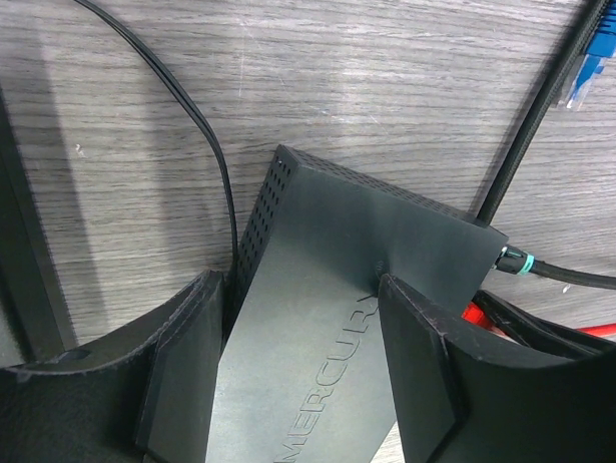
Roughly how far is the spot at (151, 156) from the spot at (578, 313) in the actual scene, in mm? Roughly 264 millimeters.
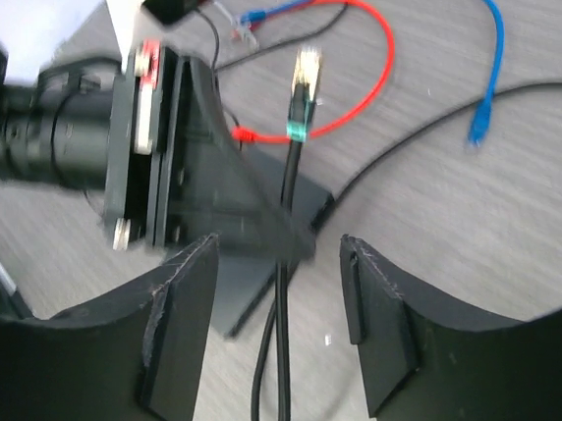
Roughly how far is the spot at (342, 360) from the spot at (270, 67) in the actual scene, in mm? Roughly 324 millimeters.
